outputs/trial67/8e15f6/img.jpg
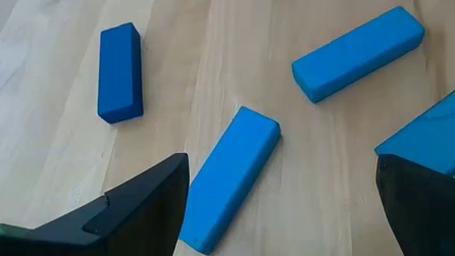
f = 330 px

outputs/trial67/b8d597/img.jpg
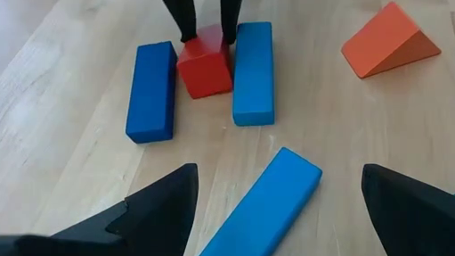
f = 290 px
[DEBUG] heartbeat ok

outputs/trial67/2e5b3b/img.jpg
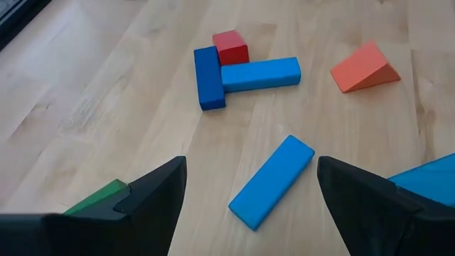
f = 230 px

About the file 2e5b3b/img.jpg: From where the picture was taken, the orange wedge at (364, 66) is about 20.7cm away.
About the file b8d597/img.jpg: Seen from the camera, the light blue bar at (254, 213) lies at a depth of 13.5cm.
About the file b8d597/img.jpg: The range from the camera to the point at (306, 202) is 14.3cm.
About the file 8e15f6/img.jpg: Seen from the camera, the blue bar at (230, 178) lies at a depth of 16.8cm.
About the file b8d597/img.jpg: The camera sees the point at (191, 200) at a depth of 9.8cm.
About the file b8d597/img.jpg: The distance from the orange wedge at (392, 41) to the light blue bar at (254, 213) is 13.1cm.
